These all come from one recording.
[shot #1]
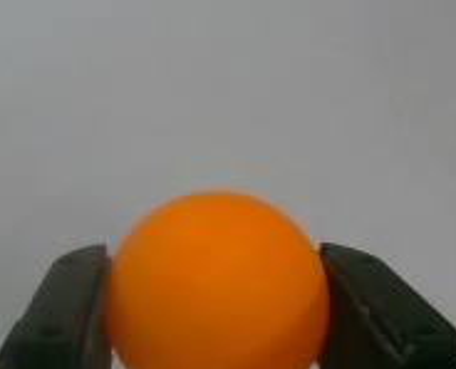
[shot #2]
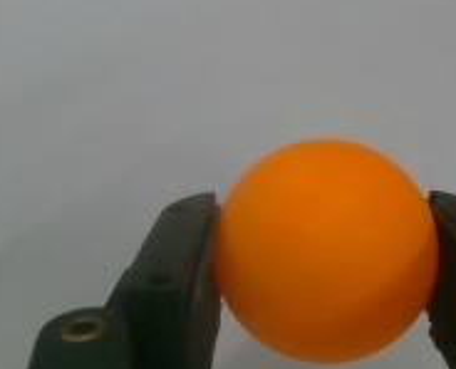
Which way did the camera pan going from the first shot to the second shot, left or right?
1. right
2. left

2

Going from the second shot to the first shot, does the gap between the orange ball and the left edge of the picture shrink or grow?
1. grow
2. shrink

2

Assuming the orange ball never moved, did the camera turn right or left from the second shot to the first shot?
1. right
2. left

1

